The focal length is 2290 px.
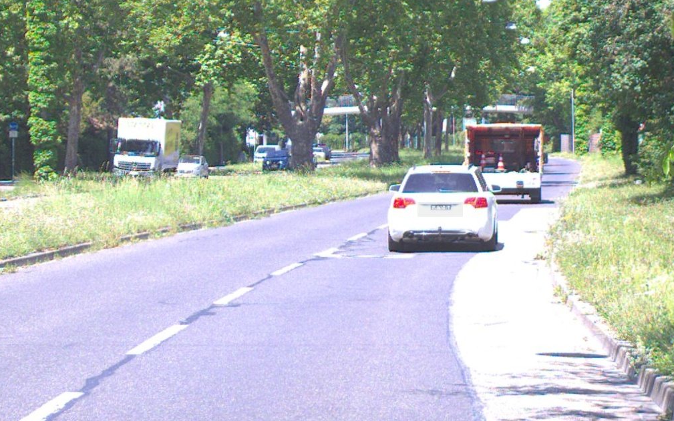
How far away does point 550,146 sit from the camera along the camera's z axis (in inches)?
2731

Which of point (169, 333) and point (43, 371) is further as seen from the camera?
point (169, 333)

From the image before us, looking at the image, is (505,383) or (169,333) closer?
(505,383)

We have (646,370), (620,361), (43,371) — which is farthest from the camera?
(620,361)

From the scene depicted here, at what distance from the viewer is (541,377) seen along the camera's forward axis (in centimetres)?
1657

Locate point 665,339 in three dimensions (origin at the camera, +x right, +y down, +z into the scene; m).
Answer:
(2.41, 0.94, 16.80)

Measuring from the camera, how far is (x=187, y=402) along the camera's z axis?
14.5m

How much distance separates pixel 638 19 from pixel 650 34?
122 centimetres

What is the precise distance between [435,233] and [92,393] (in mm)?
21449

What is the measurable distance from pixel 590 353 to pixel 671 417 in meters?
4.56

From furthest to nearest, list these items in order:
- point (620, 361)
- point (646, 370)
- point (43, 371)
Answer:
point (620, 361) → point (43, 371) → point (646, 370)

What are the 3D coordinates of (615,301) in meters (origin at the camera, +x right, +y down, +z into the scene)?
(2.74, 0.89, 22.55)

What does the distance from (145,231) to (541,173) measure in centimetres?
2971

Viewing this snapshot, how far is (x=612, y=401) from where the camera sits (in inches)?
592

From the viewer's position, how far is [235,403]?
14.6 metres

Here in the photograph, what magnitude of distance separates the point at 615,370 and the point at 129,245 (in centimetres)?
2037

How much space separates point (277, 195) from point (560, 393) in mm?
41254

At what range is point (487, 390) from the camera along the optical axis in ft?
51.5

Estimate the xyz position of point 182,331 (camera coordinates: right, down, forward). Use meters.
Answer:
(-1.39, 1.08, 20.69)

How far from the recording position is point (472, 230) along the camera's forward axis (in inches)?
1421

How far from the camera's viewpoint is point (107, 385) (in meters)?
15.6

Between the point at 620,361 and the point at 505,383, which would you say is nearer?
the point at 505,383

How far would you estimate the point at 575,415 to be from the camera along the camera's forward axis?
46.5 feet
